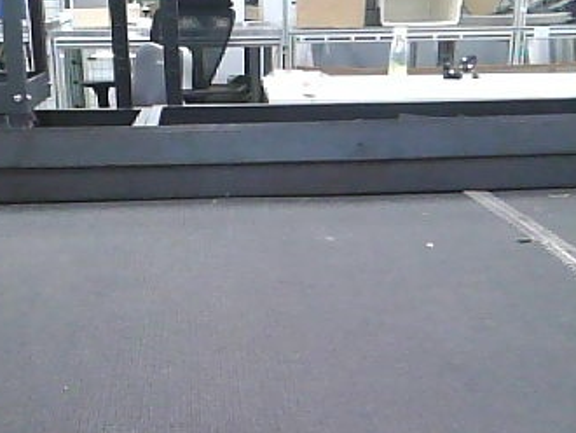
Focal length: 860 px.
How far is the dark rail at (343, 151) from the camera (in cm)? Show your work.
True size ≈ 8.0 cm
Edges: (343, 122), (345, 194)
Apparent size = √((345 − 343)² + (194 − 122)²) = 72 px
Depth = focal length × true size / apparent size = 860 × 8.0 / 72 = 95.6 cm
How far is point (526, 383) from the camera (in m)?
0.53
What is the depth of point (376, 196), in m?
0.97
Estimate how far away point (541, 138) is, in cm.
97.6
